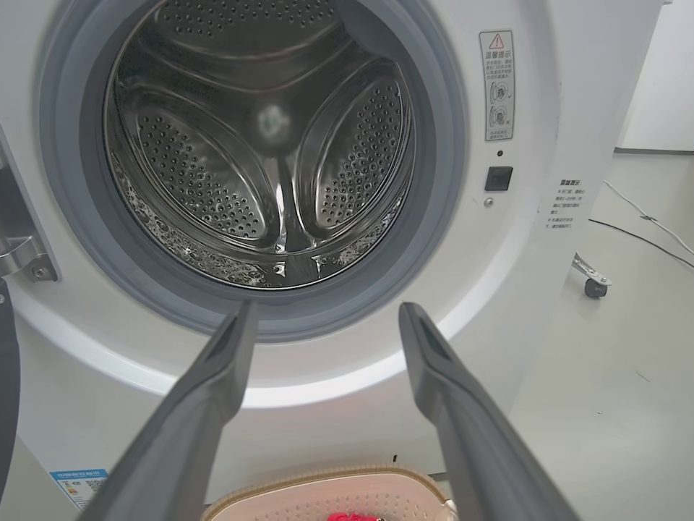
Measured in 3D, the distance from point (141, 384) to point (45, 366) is 90 millimetres.
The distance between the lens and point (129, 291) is 324 millimetres.
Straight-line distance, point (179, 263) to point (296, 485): 287 millimetres.
